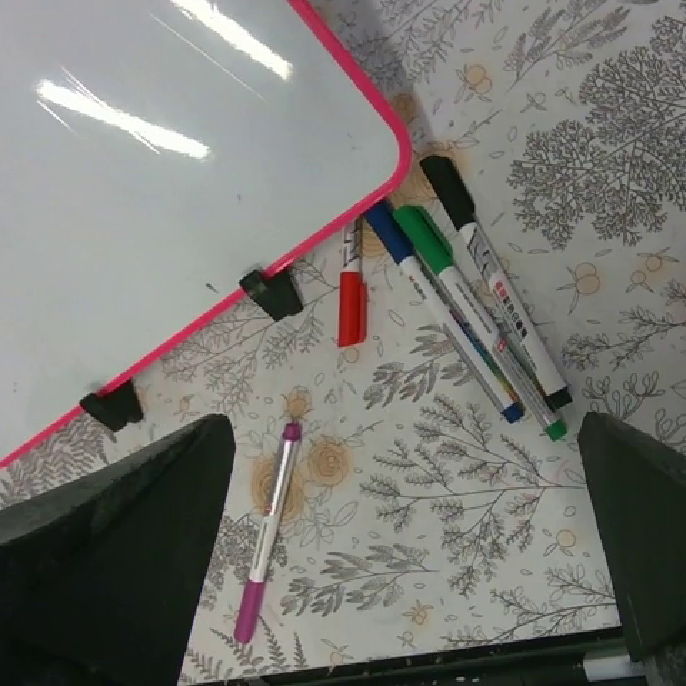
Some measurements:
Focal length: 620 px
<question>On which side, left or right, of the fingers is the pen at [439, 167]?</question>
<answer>right</answer>
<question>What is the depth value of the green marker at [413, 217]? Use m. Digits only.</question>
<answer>0.317</answer>
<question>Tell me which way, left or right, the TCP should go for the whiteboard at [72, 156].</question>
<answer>left</answer>
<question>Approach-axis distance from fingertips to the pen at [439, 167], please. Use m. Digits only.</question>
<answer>0.188</answer>
